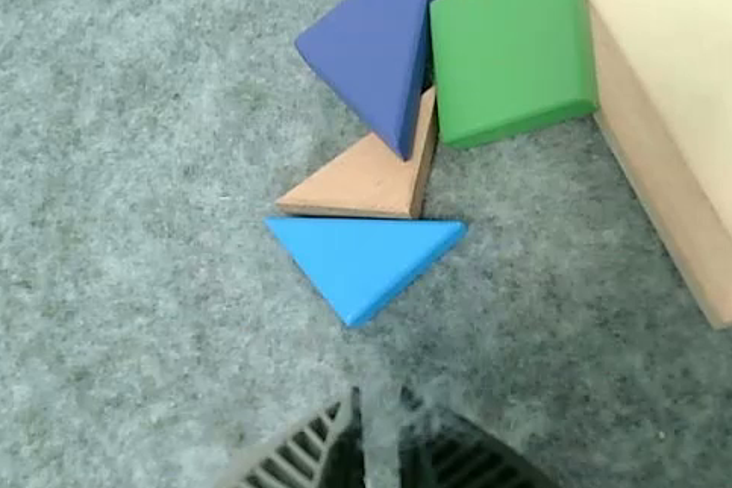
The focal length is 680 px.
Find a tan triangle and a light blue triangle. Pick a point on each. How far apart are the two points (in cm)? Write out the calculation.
Tan triangle: at (372, 184), depth ≈ 16.1 cm
Light blue triangle: at (366, 256), depth ≈ 15.7 cm
Gap across the image ≈ 1.7 cm
Depth gap = 16.1 - 15.7 = 0.4 cm
Straight-line distance = √(gap across the image² + depth gap²) = √(1.7² + 0.4²) = 1.7 cm
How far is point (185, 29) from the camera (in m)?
0.197
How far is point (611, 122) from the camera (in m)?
0.152
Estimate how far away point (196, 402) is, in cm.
16.9
